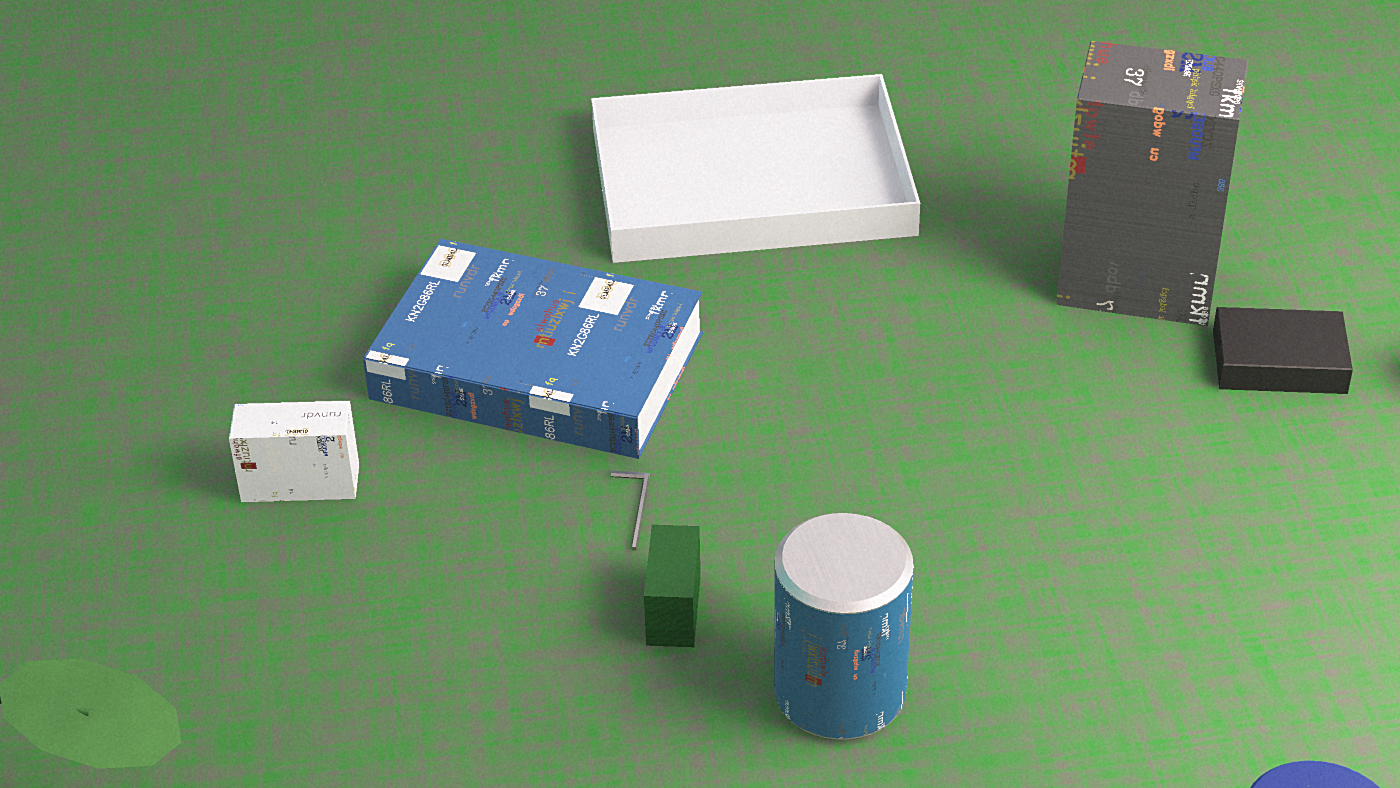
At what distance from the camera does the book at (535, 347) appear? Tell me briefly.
1.61 metres.

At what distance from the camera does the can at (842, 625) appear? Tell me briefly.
1.34 metres.

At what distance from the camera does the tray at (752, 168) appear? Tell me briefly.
1.79 metres.

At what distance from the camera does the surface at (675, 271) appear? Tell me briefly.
1.71 metres.

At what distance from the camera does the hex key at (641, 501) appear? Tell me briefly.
1.55 metres.

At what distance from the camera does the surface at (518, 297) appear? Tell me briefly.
1.64 metres.

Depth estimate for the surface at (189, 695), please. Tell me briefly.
Around 1.44 metres.

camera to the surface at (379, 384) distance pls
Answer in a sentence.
It's roughly 1.61 metres from the lens.

